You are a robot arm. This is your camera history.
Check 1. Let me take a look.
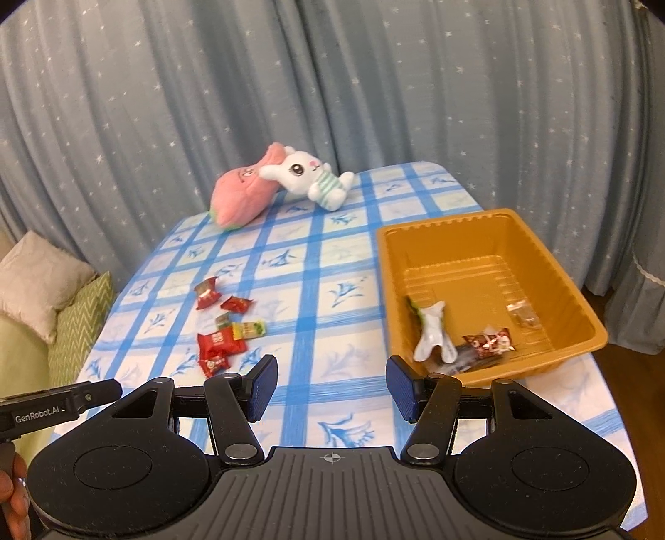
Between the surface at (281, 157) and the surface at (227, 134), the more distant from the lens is the surface at (227, 134).
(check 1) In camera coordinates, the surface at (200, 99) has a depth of 71.9 centimetres.
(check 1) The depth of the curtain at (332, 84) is 70.5 centimetres.
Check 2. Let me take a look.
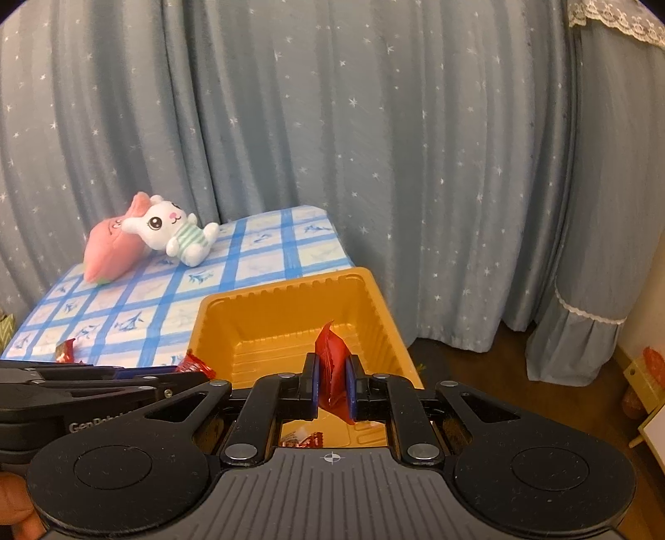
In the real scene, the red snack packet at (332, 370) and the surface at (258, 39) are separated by 82.4 centimetres, point to point.
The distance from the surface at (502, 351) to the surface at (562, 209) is 66.9 centimetres.
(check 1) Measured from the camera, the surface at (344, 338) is 38.4 centimetres away.
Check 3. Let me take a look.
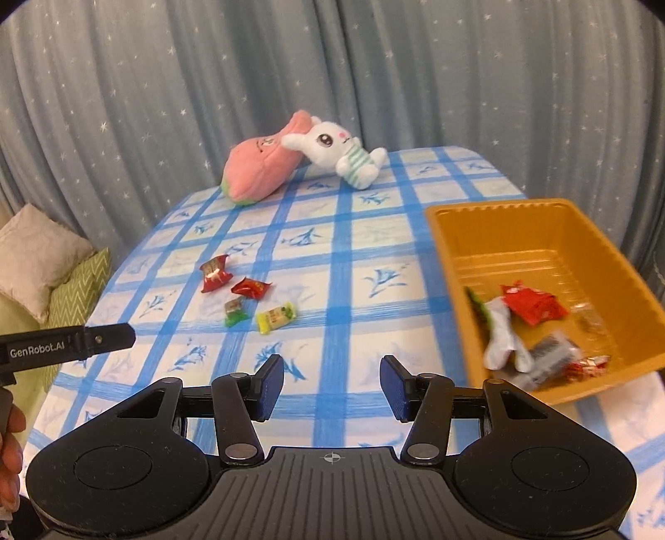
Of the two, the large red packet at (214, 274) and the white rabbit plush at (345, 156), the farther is the white rabbit plush.
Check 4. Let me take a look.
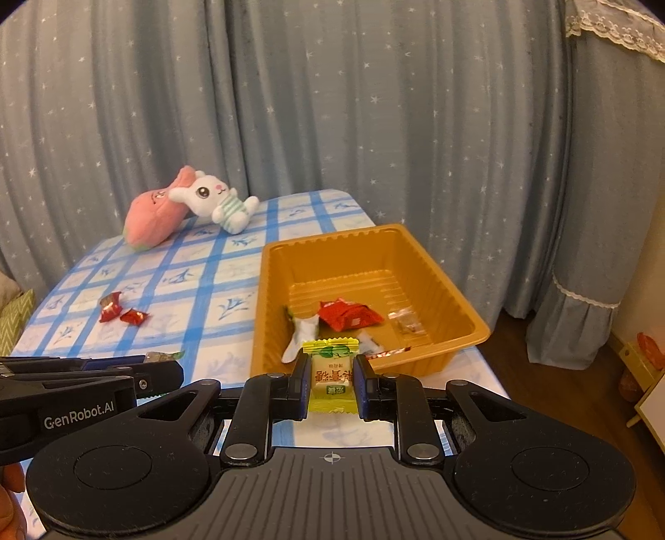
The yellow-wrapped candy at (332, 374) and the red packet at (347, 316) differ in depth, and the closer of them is the yellow-wrapped candy.
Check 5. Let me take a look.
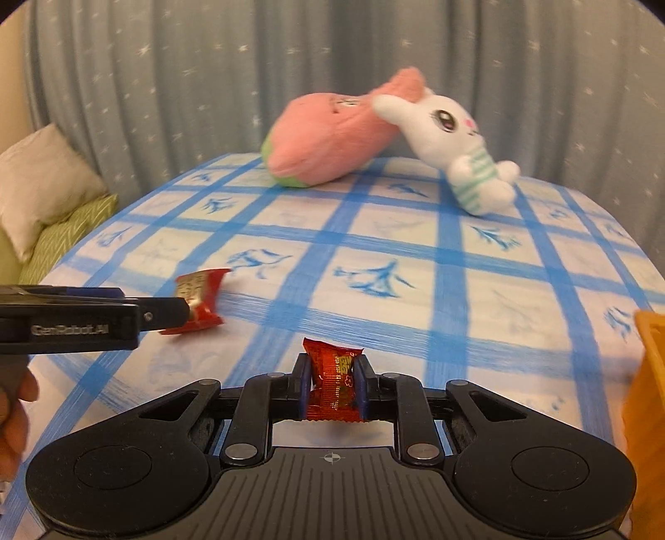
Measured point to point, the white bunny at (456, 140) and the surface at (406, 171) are 18.0 centimetres apart.
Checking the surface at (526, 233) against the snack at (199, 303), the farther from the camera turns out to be the surface at (526, 233).
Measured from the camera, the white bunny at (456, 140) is 29.1 centimetres away.
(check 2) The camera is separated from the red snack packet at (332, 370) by 13.0 centimetres.
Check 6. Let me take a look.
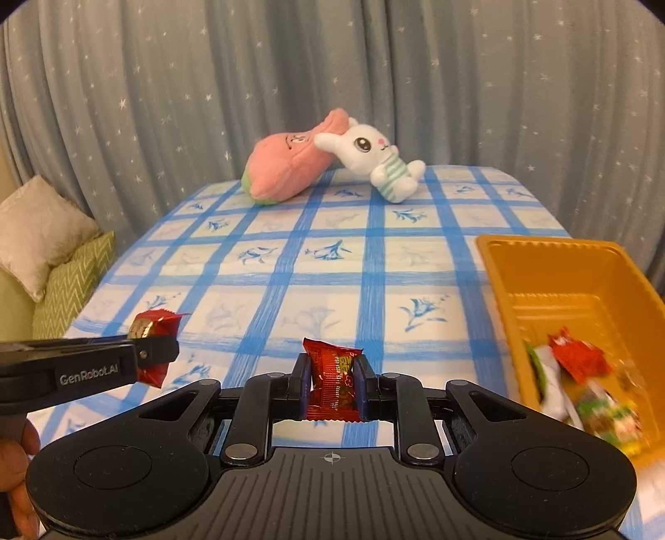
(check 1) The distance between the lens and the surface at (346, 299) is 44.0 centimetres.
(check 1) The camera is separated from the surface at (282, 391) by 34.4 centimetres.
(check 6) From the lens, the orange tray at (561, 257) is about 28.7 centimetres away.
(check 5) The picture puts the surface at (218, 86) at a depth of 57.1 centimetres.
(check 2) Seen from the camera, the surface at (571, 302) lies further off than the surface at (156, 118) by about 29.1 centimetres.
